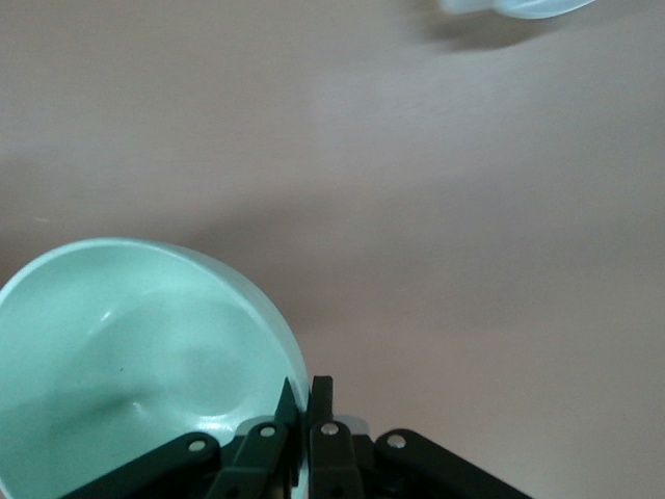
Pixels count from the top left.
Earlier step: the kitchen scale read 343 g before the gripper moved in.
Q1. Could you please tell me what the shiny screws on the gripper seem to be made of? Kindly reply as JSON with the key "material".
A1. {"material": "metal"}

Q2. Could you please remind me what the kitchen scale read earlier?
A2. 343 g

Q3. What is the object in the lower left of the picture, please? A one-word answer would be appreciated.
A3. Bowl

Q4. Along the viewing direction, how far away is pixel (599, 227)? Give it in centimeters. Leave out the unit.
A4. 34.4

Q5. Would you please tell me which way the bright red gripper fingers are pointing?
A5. The gripper fingers are black, not red.

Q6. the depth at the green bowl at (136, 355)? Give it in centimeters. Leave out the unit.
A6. 19.5

